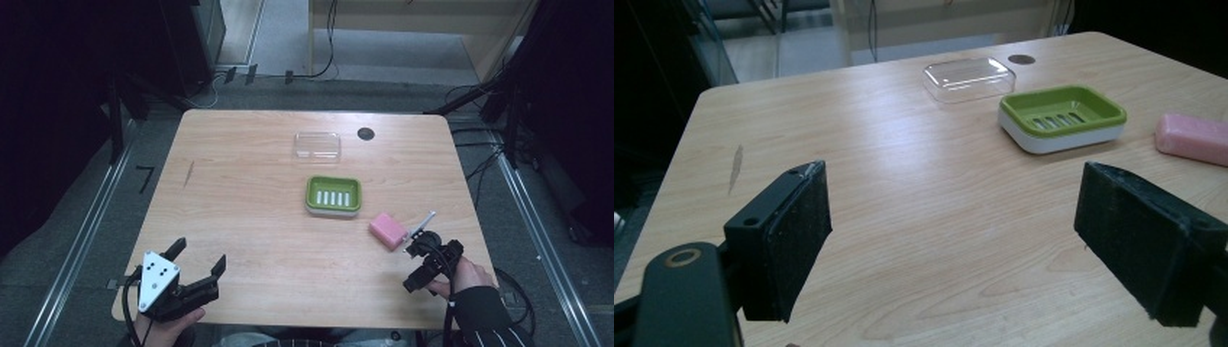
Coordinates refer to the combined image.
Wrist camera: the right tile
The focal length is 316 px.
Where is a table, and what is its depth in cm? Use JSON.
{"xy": [969, 244], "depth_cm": 26.7}
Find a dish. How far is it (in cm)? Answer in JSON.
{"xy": [1062, 114], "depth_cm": 40.2}
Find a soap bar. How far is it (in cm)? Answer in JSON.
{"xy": [1198, 136], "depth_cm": 33.3}
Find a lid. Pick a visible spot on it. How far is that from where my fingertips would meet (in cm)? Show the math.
Where the fingertips would meet: pixel (949, 179), depth ≈ 11.2 cm
Lid: pixel (969, 77), depth ≈ 47.4 cm
Ahead = object depth − fingertip depth = 47.4 − 11.2 = 36.2 cm
Right of the fingertips ≈ 6.3 cm
Down from the fingertips ≈ -14.8 cm
Straight-line distance = √(ahead² + right² + down²) = √(36.2² + 6.3² + (-14.8)²) = 39.6 cm
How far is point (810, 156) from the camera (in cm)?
36.9
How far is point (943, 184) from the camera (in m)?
0.326
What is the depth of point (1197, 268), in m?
0.066
